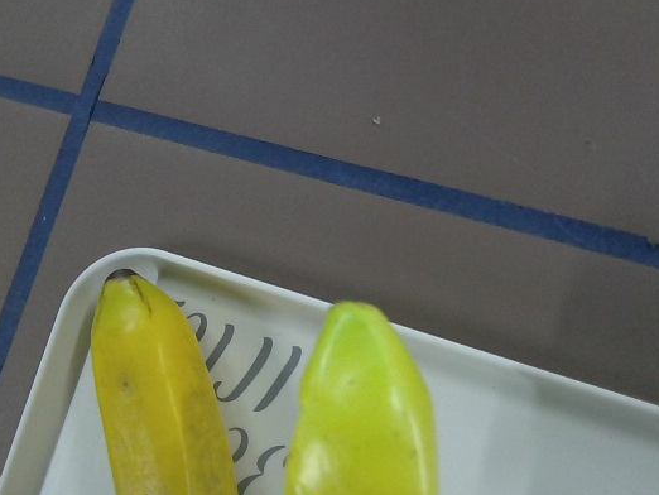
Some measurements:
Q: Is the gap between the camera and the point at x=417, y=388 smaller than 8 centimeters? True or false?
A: false
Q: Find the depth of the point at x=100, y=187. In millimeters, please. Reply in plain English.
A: Seen from the camera, the point at x=100, y=187 lies at a depth of 251 millimeters.
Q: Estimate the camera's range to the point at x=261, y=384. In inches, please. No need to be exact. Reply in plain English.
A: Relative to the camera, the point at x=261, y=384 sits at a depth of 9 inches.
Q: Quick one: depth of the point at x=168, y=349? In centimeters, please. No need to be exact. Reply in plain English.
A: The camera sees the point at x=168, y=349 at a depth of 20 centimeters.
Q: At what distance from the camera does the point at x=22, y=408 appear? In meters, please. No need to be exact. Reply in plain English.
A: Along the camera's viewing axis, the point at x=22, y=408 is 0.24 meters out.
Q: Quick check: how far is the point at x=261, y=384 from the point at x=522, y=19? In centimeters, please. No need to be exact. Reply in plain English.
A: A straight line from the point at x=261, y=384 to the point at x=522, y=19 would be 17 centimeters long.
